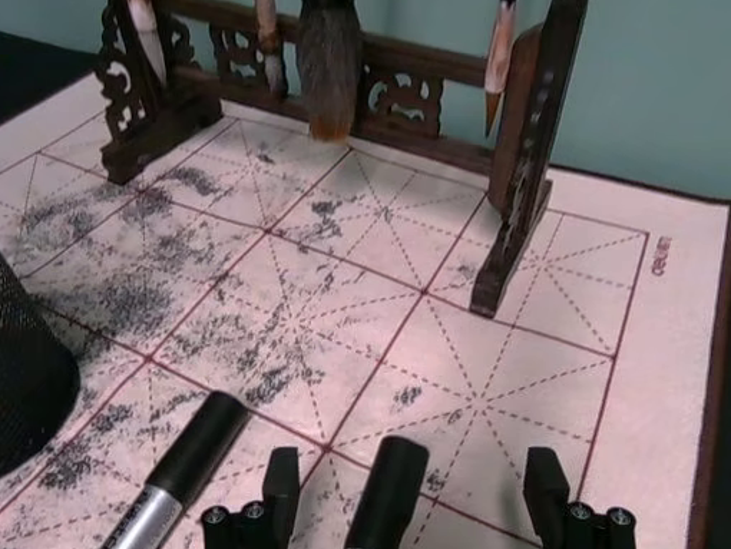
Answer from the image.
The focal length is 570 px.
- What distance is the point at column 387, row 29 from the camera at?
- 15.1 inches
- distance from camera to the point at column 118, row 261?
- 12.8 inches
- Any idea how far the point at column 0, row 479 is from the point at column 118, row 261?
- 5.1 inches
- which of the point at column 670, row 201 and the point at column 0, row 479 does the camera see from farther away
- the point at column 670, row 201
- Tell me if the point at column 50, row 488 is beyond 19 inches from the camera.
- no
